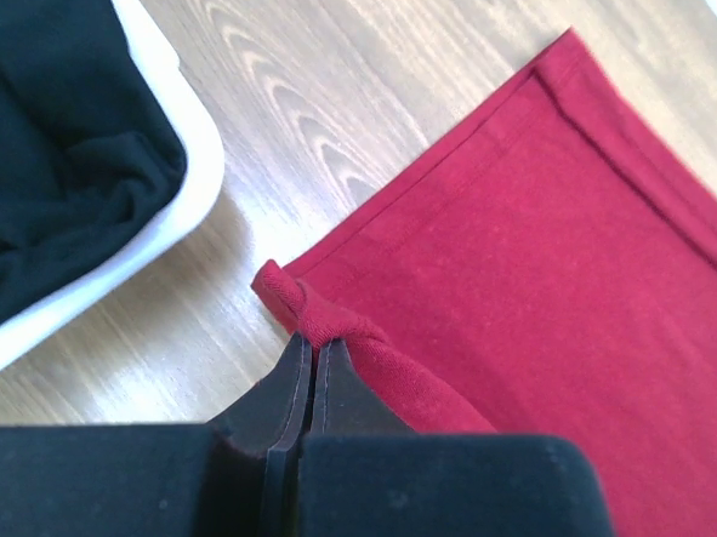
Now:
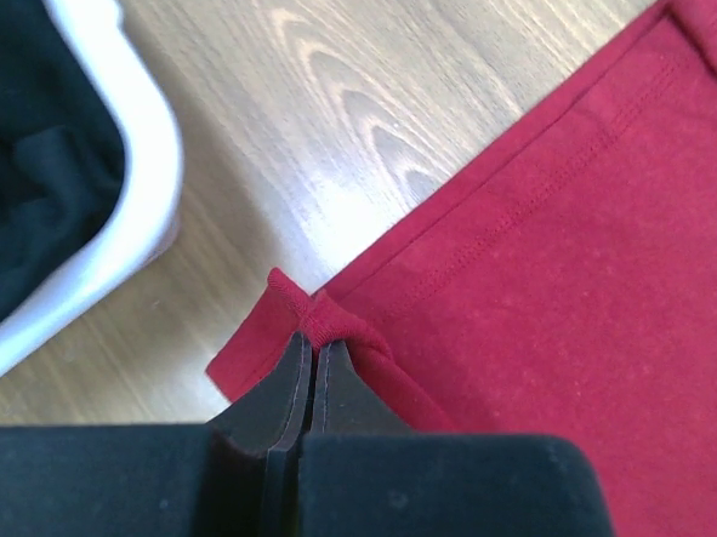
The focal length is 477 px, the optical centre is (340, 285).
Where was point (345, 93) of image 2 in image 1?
[300, 119]
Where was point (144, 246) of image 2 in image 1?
[199, 214]
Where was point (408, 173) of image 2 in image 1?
[348, 180]
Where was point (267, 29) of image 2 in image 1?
[240, 66]
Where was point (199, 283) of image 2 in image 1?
[187, 260]
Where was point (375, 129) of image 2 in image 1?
[324, 146]
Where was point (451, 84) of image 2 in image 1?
[378, 117]
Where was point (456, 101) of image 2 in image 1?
[381, 129]
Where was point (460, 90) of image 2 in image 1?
[384, 121]
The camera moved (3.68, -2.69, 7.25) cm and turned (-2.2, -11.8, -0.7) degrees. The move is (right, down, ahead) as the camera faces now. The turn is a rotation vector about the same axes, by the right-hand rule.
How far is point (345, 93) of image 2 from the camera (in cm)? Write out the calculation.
In image 1: (300, 119)
Lens distortion: small
Without the rotation = (300, 119) rotated by (2.2, 11.8, 0.7) degrees = (401, 97)
Shift in x = 401 - 345 = 56 px
Pixels from centre = 401 - 340 = 61 px
Depth = (focal length * move right - pixels from centre * move ahead) / shift = (477 * 3.68 - 61 * 7.25) / 56 = (1755.36 - 442.25) / 56 = 1313.11 / 56 = 23.4 cm
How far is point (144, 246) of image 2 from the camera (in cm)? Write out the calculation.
In image 1: (199, 214)
Lens distortion: small
Without the rotation = (199, 214) rotated by (2.2, 11.8, 0.7) degrees = (301, 197)
Shift in x = 301 - 144 = 157 px
Pixels from centre = 301 - 340 = -39 px
Depth = (focal length * move right - pixels from centre * move ahead) / shift = (477 * 3.68 - (-39) * 7.25) / 157 = (1755.36 - (-282.75)) / 157 = 2038.11 / 157 = 13.0 cm
